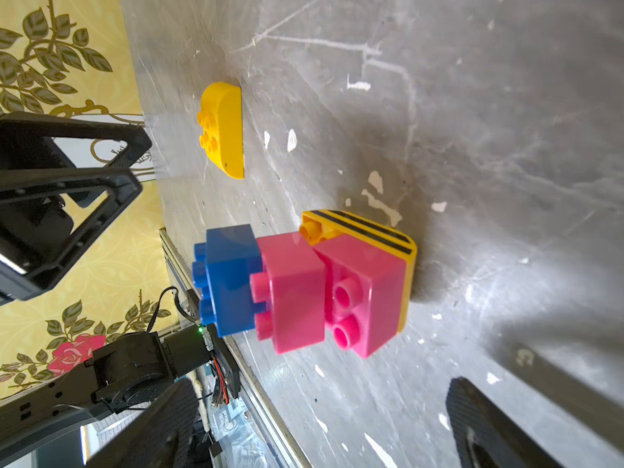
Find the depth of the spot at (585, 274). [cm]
About 7.5 cm.

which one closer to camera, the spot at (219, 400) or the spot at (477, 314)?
The spot at (477, 314) is closest.

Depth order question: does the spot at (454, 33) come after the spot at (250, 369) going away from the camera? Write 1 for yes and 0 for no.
0

